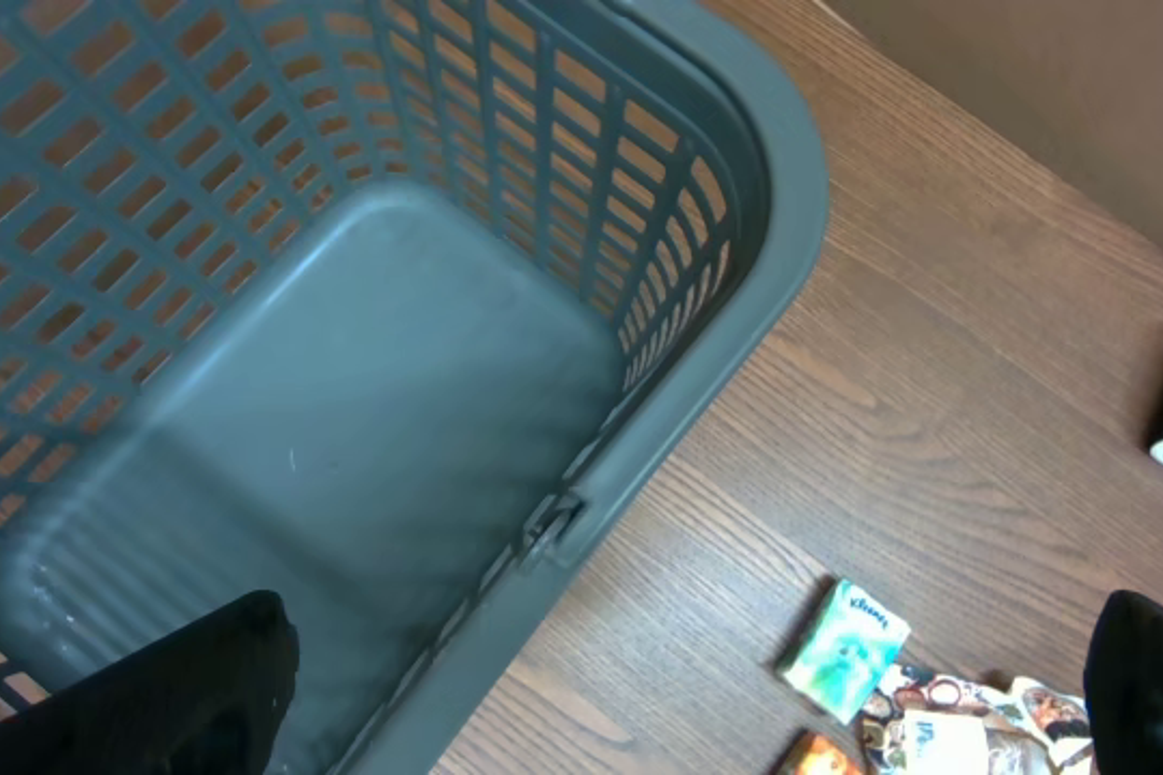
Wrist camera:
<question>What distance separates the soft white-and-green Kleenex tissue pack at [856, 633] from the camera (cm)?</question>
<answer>Looking through the camera, the soft white-and-green Kleenex tissue pack at [856, 633] is about 44.8 cm away.</answer>
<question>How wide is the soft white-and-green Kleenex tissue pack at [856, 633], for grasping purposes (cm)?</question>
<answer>A gripper closing on the soft white-and-green Kleenex tissue pack at [856, 633] needs an opening of about 5.4 cm.</answer>
